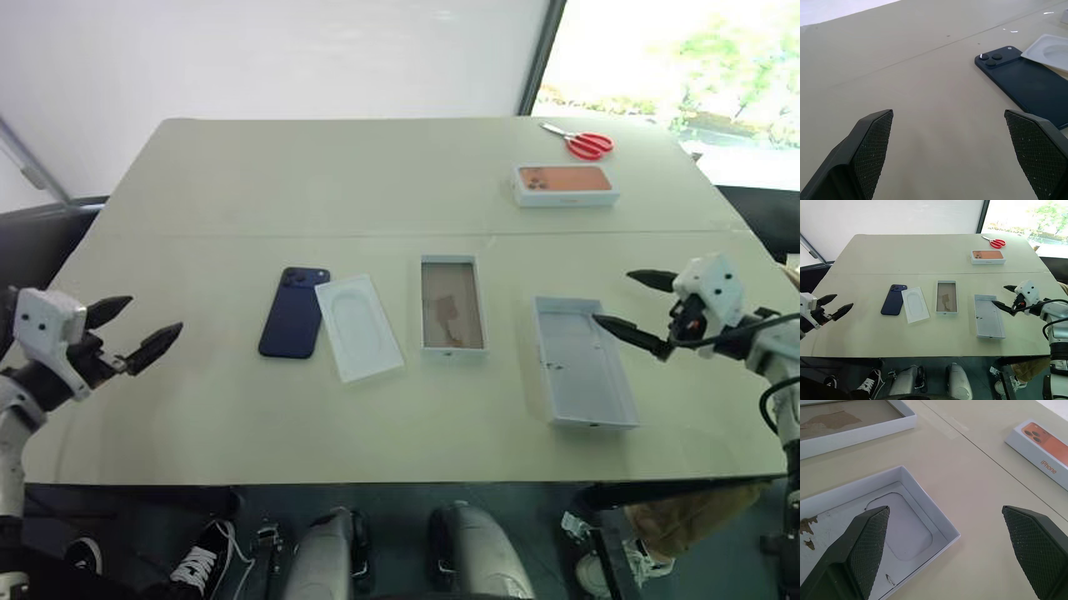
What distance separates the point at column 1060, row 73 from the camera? 22.3 centimeters.
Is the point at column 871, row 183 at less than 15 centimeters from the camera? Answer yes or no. Yes.
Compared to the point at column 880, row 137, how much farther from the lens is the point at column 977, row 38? 23.6 centimeters.
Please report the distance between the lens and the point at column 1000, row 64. 24.7 centimeters.
